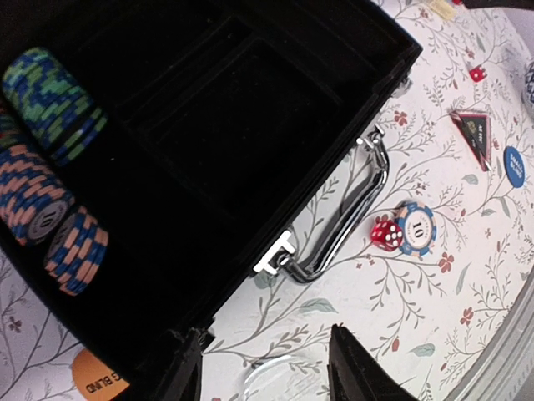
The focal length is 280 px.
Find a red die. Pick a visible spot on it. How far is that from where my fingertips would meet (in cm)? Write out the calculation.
Where the fingertips would meet: pixel (265, 340), depth ~ 9.4 cm
Red die: pixel (386, 234), depth ~ 16.9 cm
Ahead = object depth - fingertip depth = 16.9 - 9.4 = 7.5 cm
Right of the fingertips ~ 7.7 cm
Down from the fingertips ~ -2.8 cm
Straight-line distance = sqrt(ahead**2 + right**2 + down**2) = sqrt(7.5**2 + 7.7**2 + (-2.8)**2) = 11.1 cm
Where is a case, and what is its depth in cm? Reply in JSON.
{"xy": [236, 100], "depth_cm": 17.0}
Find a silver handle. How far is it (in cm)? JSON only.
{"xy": [303, 273], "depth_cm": 15.0}
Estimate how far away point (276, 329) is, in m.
0.161
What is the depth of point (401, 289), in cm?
18.3
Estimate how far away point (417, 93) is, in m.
0.213
